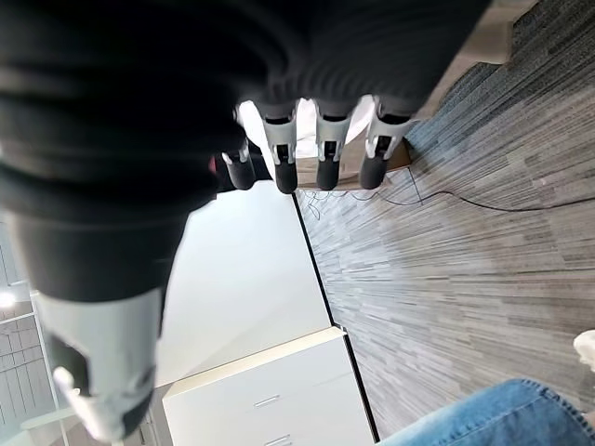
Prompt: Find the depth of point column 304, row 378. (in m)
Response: 2.201 m.

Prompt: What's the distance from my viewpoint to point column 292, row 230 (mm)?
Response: 2920 mm.

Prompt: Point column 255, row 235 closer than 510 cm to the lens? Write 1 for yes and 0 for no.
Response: 1

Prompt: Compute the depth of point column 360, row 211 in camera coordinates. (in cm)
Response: 170.8 cm.

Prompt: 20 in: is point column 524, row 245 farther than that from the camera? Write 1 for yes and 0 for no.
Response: 1

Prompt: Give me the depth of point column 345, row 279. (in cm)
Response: 226.2 cm.

